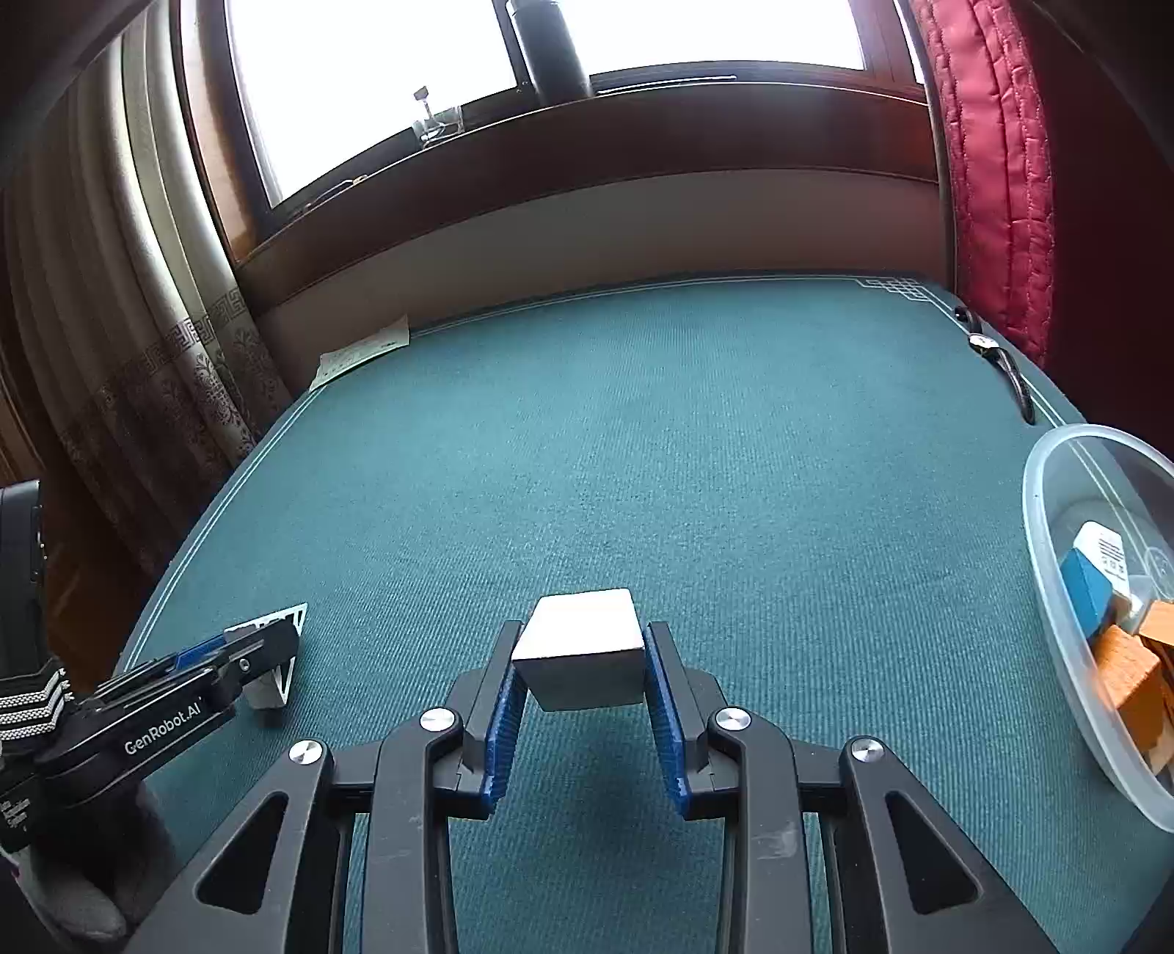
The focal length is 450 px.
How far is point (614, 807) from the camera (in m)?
0.125
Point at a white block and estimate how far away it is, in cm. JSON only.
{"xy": [580, 647], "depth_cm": 9.9}
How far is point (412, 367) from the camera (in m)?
0.428
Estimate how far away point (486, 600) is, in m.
0.197
